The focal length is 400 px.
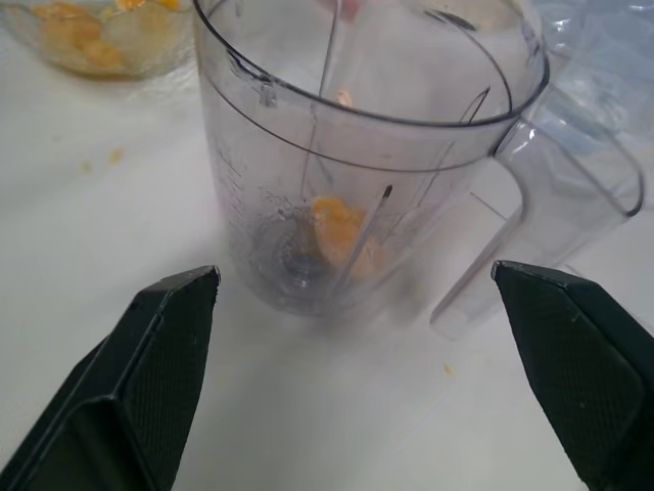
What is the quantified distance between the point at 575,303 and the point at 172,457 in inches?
2.99

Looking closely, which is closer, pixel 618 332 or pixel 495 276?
pixel 618 332

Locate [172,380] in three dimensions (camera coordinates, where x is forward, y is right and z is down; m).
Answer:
(0.069, -0.026, 0.023)

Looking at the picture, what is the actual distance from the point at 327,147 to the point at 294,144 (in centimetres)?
1.1

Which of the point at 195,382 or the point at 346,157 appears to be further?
the point at 346,157

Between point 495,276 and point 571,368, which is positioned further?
point 495,276

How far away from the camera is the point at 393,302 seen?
0.847 ft

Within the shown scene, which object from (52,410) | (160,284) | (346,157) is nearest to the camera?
(52,410)

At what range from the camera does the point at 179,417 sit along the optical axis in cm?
7.2

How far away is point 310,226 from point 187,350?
10.8cm

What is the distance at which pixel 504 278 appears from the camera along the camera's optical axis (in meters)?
0.10

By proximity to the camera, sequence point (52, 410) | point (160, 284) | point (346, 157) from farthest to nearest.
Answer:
point (346, 157), point (160, 284), point (52, 410)

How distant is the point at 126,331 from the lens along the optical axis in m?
0.06

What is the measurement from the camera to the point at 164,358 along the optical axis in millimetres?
66

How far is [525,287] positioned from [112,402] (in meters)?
0.08

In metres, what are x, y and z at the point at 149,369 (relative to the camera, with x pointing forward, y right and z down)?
(0.062, -0.027, 0.019)

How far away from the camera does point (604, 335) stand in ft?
0.21

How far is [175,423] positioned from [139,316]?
20mm

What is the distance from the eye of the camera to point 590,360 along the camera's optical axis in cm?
6.7

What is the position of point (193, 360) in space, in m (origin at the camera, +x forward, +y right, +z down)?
(0.080, -0.026, 0.023)

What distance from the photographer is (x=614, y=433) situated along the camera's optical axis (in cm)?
6.2

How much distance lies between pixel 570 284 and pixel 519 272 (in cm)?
1.5

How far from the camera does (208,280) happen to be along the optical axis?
0.10 metres
